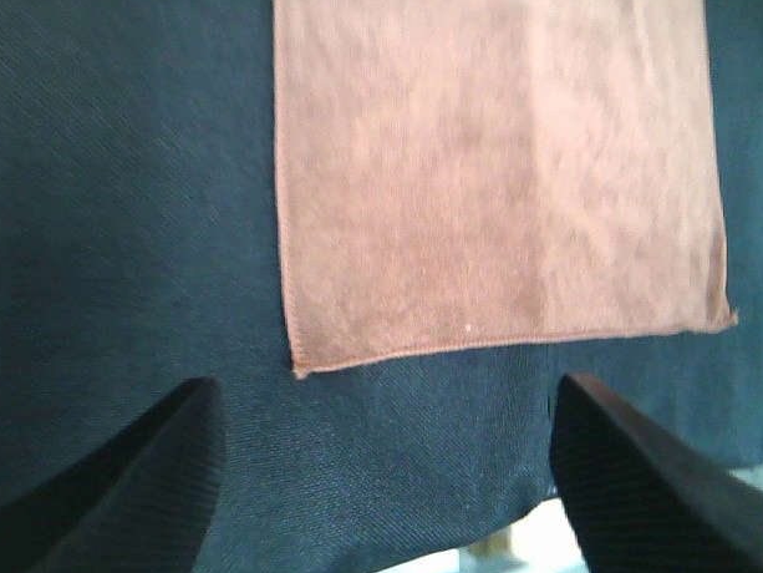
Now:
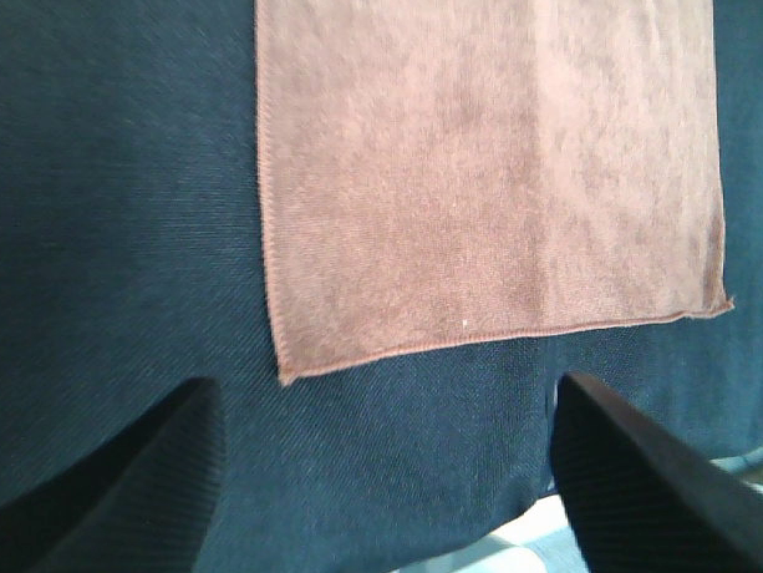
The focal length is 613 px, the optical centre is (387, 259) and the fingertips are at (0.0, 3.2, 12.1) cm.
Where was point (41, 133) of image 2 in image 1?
[86, 153]
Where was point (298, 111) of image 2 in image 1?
[311, 135]
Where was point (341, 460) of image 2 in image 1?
[351, 451]
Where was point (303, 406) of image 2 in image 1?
[315, 399]
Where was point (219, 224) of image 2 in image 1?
[241, 234]
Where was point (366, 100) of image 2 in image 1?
[373, 125]
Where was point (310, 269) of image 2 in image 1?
[322, 275]
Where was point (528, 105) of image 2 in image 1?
[525, 129]
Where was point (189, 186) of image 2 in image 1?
[215, 200]
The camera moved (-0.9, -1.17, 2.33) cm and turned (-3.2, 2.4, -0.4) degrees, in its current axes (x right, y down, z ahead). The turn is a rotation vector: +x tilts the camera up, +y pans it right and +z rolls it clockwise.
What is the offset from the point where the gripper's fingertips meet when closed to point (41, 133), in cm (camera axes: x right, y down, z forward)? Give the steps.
In image 1: (86, 153)
Lens distortion: small
Corrected for the turn = (86, 153) rotated by (3.2, -2.4, 0.4) degrees = (51, 112)
Parallax in y = 112 - 133 = -21 px
Pixels from centre = 112 - 259 = -147 px
Depth = (focal length * move down - pixels from centre * move ahead) / parallax = (613 * (-1.17) - (-147) * 2.33) / (-21) = (-717.21 - (-342.51)) / (-21) = -374.7 / (-21) = 17.8 cm
Right of the camera ≈ -9.9 cm
Down from the camera ≈ -3.6 cm
From the fingertips = (right, down, depth) - fingertips = (-9.9, -3.6, 17.8) - (0.0, 3.2, 12.1) = (-9.9, -6.8, 5.7) cm
Would the fingertips close on that exact spot? no
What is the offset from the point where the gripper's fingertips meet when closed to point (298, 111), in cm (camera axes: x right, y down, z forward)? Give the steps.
In image 1: (311, 135)
Lens distortion: small
Corrected for the turn = (311, 135) rotated by (3.2, -2.4, 0.4) degrees = (285, 97)
Parallax in y = 97 - 111 = -14 px
Pixels from centre = 97 - 259 = -162 px
Depth = (focal length * move down - pixels from centre * move ahead) / parallax = (613 * (-1.17) - (-162) * 2.33) / (-14) = (-717.21 - (-377.46)) / (-14) = -339.75 / (-14) = 24.3 cm
Right of the camera = (x - centre x) * depth / focal length = (298 - 387) * 24.3 / 613 = -3.5 cm
Down from the camera = (y - centre y) * depth / focal length = (111 - 259) * 24.3 / 613 = -5.9 cm
From the fingertips = (right, down, depth) - fingertips = (-3.5, -5.9, 24.3) - (0.0, 3.2, 12.1) = (-3.5, -9.1, 12.2) cm
Would the fingertips close on that exact spot? no
